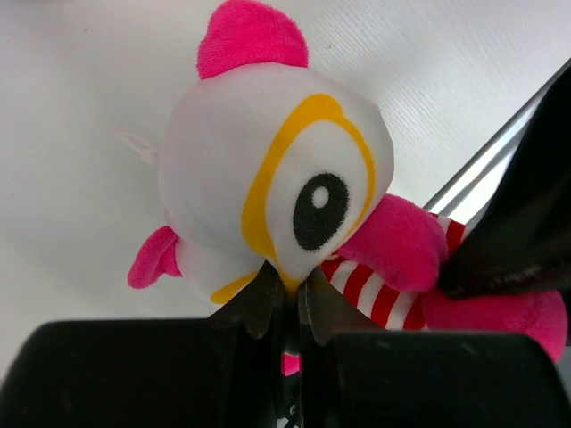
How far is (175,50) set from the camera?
27.0 cm

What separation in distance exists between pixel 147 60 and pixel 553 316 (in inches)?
11.56

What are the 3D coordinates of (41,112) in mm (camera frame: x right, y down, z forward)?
(-190, -78, 263)

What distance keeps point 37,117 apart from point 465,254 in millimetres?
304

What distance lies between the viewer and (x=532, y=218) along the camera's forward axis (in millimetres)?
97

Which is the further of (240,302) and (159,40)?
(159,40)

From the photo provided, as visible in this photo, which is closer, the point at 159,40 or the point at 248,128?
the point at 248,128

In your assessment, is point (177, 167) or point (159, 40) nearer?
point (177, 167)

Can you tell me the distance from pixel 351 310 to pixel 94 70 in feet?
0.911

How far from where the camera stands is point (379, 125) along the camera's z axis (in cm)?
11.8

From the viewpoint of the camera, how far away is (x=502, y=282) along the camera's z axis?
104 mm

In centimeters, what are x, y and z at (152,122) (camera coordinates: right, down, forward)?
(-11.0, -7.4, 27.8)

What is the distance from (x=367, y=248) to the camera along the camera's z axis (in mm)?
121

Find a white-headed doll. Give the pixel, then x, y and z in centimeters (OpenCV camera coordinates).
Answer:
(277, 179), at (-0.4, -1.0, 9.8)

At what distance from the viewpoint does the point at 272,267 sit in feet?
0.384

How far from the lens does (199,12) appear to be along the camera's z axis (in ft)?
0.878

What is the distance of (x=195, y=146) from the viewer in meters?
0.106

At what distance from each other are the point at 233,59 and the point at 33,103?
23.2 centimetres
